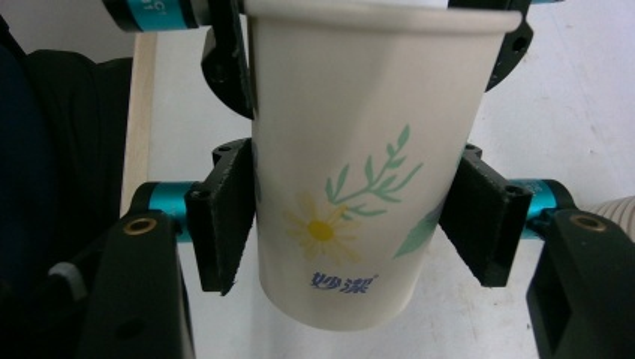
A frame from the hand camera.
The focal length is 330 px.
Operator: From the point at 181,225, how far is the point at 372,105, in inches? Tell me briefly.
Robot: The distance is about 1.8 in.
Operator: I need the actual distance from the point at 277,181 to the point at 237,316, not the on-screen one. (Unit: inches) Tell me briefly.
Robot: It's about 4.4 in.
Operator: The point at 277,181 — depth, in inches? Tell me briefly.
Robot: It's roughly 2.7 in from the lens.
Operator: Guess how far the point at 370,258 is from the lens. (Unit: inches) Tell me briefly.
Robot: The camera is 2.8 in from the point at 370,258.
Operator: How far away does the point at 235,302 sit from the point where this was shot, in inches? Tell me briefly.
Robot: 6.2 in, roughly.
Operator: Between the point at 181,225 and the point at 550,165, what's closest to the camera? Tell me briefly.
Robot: The point at 181,225 is in front.
